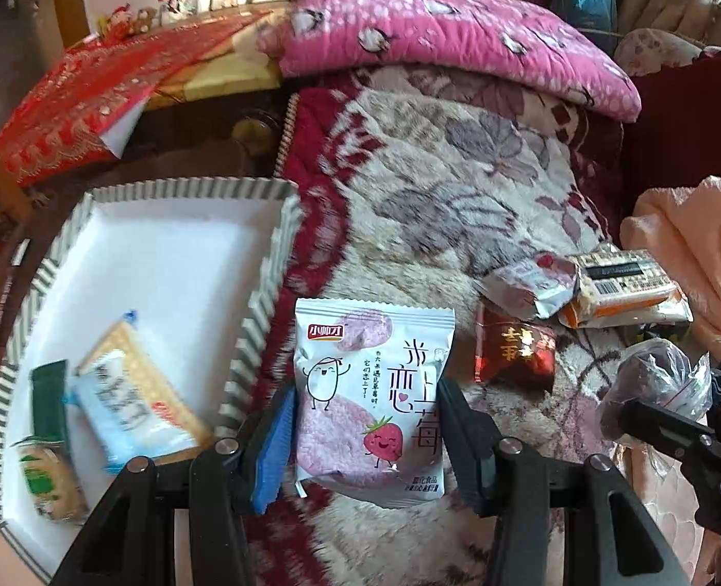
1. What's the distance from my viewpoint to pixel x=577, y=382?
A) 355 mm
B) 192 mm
B
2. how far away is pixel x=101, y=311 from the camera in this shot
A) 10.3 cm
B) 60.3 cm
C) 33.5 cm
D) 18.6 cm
D
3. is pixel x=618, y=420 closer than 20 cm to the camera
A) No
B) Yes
B
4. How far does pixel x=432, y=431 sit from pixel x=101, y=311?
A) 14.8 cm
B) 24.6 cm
B
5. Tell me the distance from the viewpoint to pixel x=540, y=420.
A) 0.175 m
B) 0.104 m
A
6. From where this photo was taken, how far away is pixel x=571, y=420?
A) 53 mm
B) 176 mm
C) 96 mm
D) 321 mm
B
